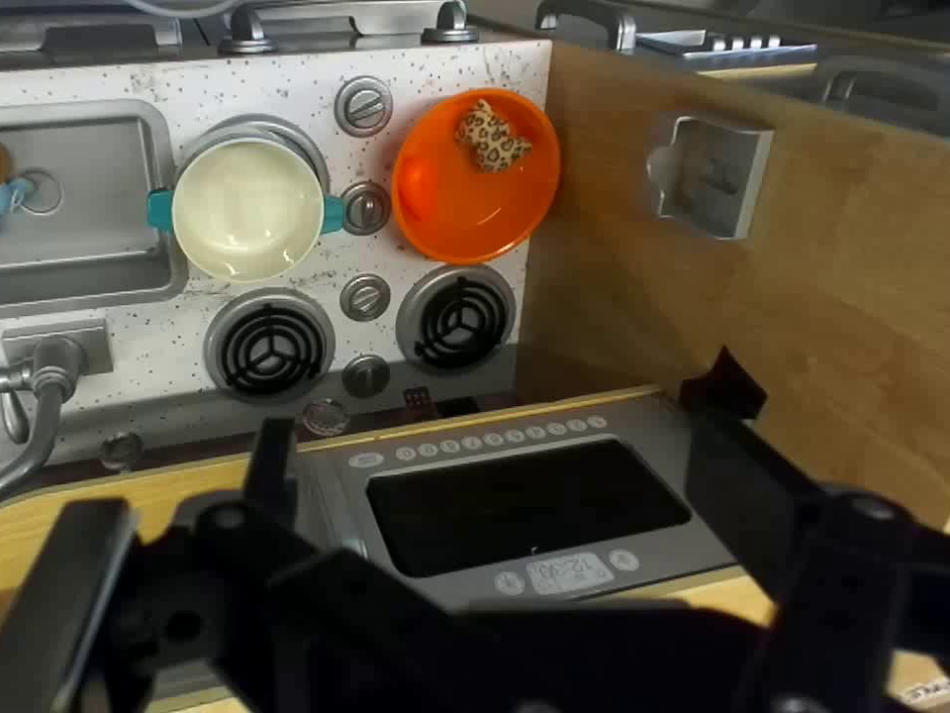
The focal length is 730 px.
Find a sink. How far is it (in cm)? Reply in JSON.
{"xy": [108, 179], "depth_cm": 68.1}
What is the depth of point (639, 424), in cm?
56.1
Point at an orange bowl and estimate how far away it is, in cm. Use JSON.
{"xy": [467, 214], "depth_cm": 70.5}
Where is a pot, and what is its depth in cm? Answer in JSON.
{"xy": [248, 204], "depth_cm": 64.4}
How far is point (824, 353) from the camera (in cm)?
44.3
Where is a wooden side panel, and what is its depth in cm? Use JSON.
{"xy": [730, 317], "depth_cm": 51.3}
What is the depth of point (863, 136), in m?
0.402
